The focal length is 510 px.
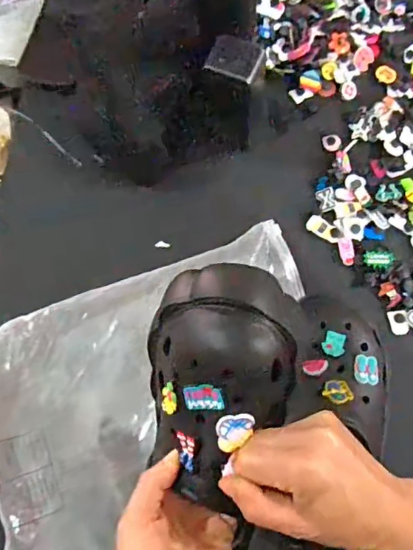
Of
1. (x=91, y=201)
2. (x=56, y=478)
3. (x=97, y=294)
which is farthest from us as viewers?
(x=91, y=201)

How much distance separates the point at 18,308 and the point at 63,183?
0.505ft

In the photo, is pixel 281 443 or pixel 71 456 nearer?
pixel 281 443

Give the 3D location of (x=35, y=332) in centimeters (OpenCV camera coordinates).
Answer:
(-16.8, 5.7, 52.9)

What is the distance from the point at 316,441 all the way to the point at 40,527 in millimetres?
301

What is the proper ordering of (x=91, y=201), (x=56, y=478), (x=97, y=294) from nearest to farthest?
(x=56, y=478) → (x=97, y=294) → (x=91, y=201)

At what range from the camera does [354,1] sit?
0.660m

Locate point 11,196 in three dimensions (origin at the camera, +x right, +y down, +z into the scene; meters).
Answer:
(-0.223, -0.091, 0.610)

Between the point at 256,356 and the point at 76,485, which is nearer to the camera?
the point at 256,356

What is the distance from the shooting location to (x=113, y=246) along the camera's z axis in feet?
1.945

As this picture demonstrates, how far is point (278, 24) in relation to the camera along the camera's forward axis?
642 millimetres

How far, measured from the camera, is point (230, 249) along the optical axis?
559 millimetres

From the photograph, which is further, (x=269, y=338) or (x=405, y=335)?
(x=405, y=335)

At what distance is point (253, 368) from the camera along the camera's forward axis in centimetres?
32.9

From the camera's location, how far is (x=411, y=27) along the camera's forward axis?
0.649 metres

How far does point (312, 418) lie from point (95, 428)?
261mm

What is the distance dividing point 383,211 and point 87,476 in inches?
16.43

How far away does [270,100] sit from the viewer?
0.624m

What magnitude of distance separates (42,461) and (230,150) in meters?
0.380

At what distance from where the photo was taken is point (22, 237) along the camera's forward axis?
1.949 feet

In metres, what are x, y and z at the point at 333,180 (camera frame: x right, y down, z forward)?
(0.150, -0.111, 0.590)

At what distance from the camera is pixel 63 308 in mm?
539

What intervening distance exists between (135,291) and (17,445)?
0.588ft
